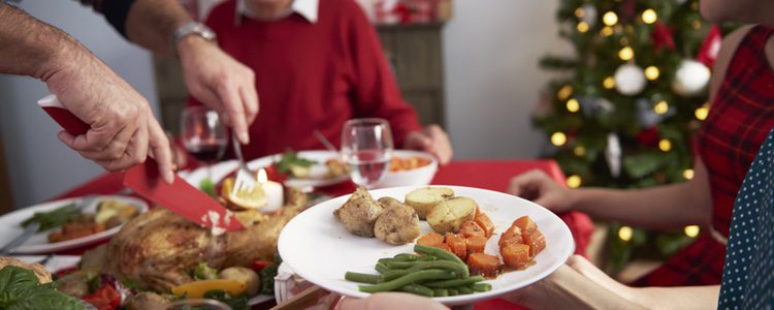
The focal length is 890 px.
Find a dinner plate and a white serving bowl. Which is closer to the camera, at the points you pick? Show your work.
Dinner plate: pixel (360, 254), depth ≈ 84.7 cm
White serving bowl: pixel (412, 174), depth ≈ 128.7 cm
Compare the depths: 84.7 < 128.7
Closer to the camera: dinner plate
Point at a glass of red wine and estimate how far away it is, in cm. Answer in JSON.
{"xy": [203, 135], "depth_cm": 135.4}
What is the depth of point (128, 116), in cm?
94.8
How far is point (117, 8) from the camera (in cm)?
148.8
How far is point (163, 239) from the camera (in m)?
0.99
